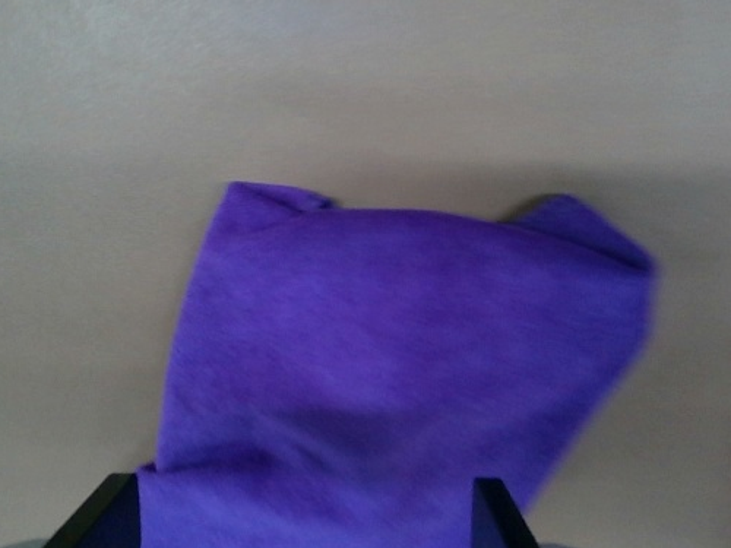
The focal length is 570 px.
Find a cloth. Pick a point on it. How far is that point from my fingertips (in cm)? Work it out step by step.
Where the fingertips would meet: pixel (311, 488), depth ≈ 16.4 cm
Cloth: pixel (372, 360), depth ≈ 19.5 cm
Ahead = object depth - fingertip depth = 19.5 - 16.4 = 3.1 cm
Right of the fingertips ≈ 1.9 cm
Down from the fingertips ≈ -3.3 cm
Straight-line distance = sqrt(ahead^2 + right^2 + down^2) = sqrt(3.1^2 + 1.9^2 + (-3.3)^2) = 4.9 cm
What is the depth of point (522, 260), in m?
0.183
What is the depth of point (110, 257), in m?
0.208
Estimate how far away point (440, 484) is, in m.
0.213
